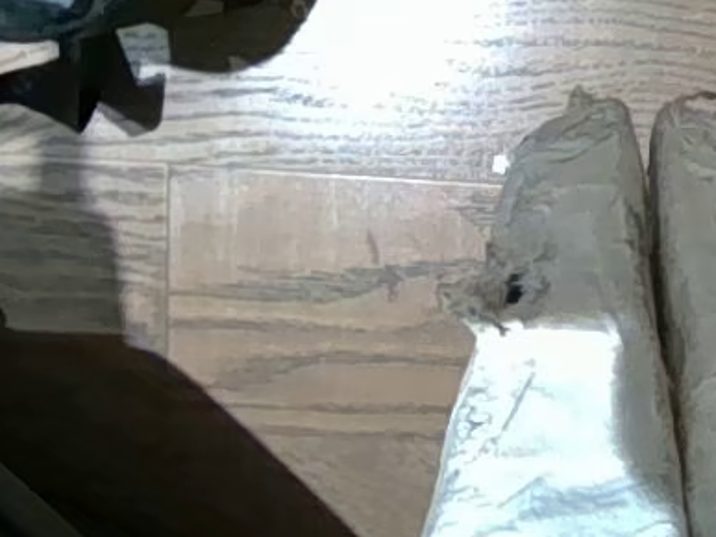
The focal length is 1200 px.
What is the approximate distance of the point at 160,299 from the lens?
0.616m

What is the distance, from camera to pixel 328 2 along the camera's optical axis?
574 mm

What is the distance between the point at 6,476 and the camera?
0.445 meters

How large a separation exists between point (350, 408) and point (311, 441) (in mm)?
27

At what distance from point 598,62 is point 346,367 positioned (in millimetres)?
197

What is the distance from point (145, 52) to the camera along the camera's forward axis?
59.2cm

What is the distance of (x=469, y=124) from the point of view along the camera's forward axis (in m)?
0.577

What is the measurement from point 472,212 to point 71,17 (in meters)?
0.229

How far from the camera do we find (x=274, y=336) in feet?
2.007

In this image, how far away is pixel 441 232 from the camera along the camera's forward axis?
58.9 centimetres

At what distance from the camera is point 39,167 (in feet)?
2.006

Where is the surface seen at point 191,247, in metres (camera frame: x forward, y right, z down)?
(0.608, -0.081, -0.011)

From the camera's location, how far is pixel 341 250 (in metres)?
0.598

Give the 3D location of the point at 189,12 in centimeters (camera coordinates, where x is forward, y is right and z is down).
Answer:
(58.1, -8.0, -12.3)

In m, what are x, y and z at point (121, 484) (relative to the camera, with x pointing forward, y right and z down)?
(0.640, -0.120, 0.110)

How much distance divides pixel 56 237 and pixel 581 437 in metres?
0.565
